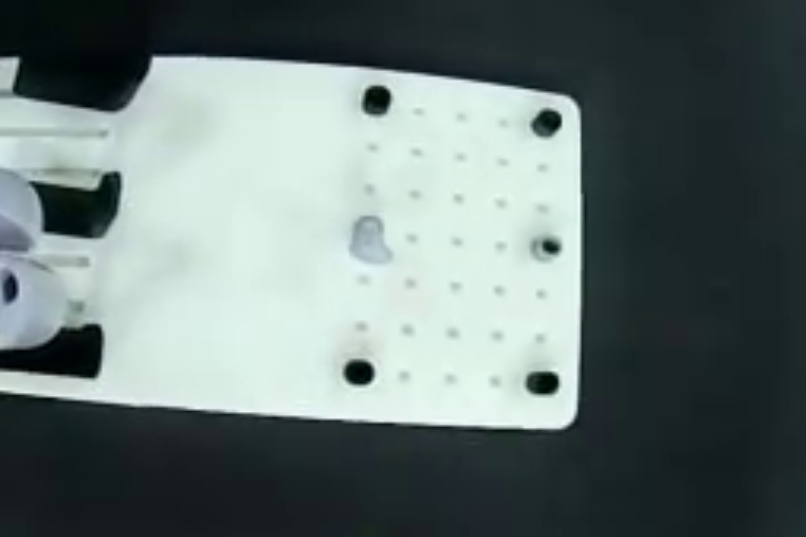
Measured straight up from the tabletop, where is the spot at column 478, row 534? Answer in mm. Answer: 0
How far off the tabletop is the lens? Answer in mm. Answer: 287
